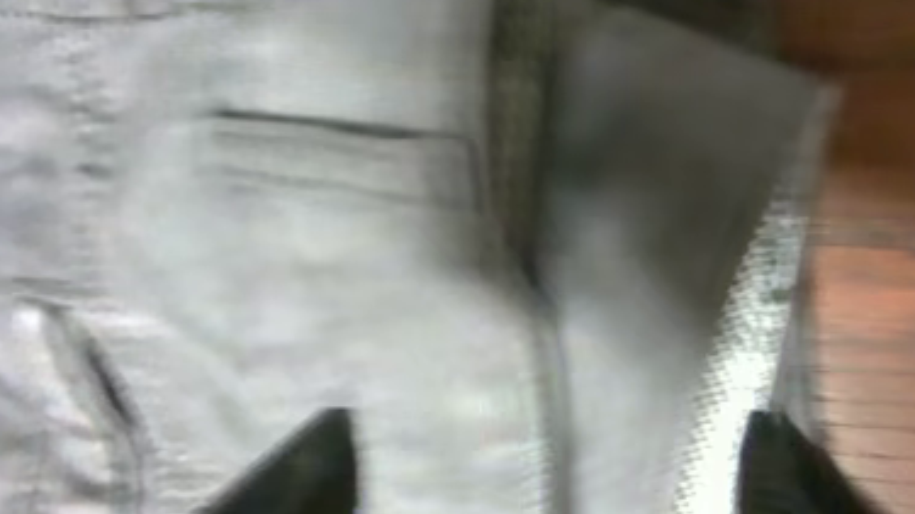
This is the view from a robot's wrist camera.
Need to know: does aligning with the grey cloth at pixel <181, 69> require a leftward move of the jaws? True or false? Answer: true
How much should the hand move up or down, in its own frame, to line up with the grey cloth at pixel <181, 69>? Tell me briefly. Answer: Shift 33 millimeters up.
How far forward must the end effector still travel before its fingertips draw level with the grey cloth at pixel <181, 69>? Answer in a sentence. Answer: The grey cloth at pixel <181, 69> lies ahead of the gripper tips, along the gripper axis, by 60 millimeters.
